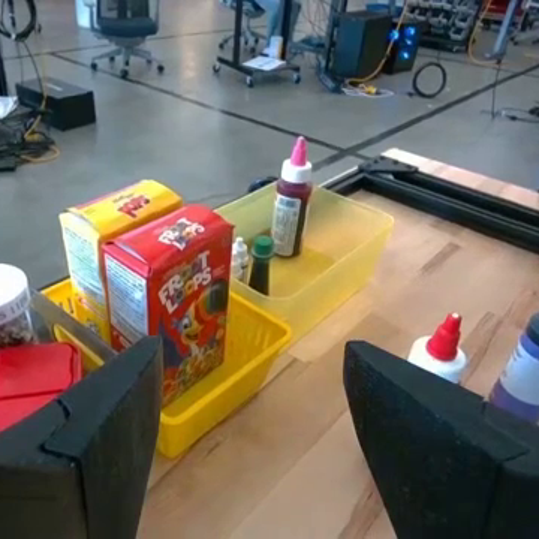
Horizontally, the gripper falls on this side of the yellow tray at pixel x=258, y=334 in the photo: left
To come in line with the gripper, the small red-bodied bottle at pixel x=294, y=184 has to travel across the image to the left.
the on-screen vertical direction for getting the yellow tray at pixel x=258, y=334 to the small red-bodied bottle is up
